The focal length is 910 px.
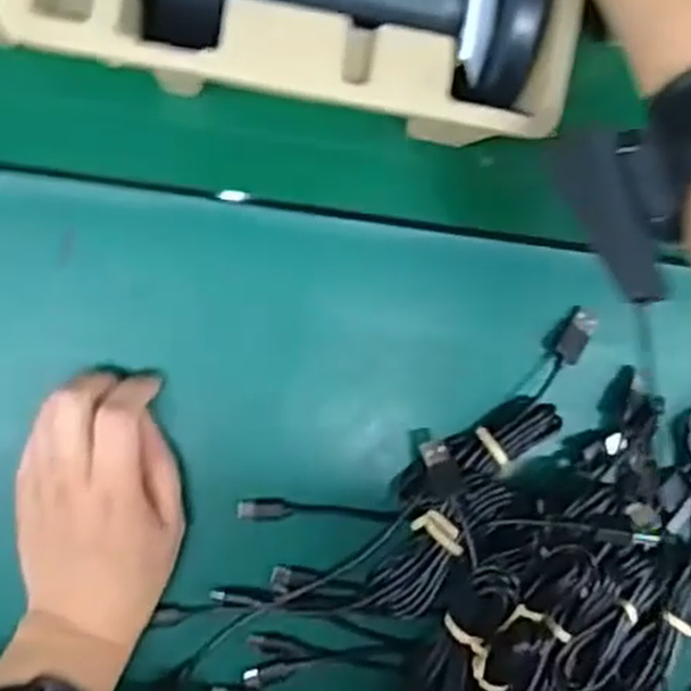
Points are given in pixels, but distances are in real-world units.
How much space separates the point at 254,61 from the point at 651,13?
150 mm

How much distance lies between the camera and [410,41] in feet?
1.193

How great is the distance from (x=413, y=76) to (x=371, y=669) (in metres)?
0.299

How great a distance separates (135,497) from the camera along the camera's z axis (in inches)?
16.52

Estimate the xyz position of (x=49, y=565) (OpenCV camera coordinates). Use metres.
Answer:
(-0.136, 0.100, 0.425)

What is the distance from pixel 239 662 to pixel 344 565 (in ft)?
0.237

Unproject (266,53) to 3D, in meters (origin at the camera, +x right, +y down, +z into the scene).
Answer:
(-0.031, -0.116, 0.357)

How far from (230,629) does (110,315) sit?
0.176 m

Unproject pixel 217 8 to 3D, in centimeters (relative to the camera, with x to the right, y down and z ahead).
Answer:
(-5.1, -13.4, 35.5)

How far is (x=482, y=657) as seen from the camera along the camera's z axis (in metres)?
0.437

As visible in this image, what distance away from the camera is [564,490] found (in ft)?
1.603

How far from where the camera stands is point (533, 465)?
0.492m

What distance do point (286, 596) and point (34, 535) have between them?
0.420 feet

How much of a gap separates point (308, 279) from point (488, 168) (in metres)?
0.121

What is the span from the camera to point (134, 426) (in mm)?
422

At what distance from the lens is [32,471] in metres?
0.426

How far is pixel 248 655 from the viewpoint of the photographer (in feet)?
1.552

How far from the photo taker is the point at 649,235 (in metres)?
0.321
